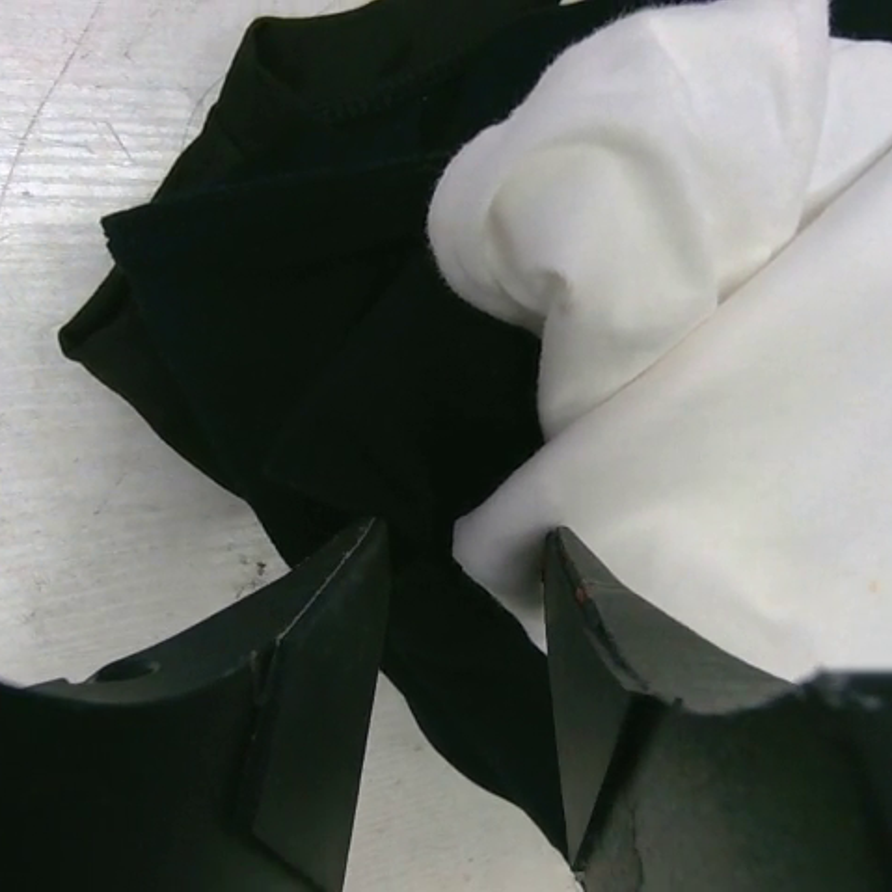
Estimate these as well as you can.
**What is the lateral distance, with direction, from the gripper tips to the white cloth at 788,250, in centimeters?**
Right: 6.5 cm.

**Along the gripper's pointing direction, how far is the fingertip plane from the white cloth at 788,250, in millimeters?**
45 mm.

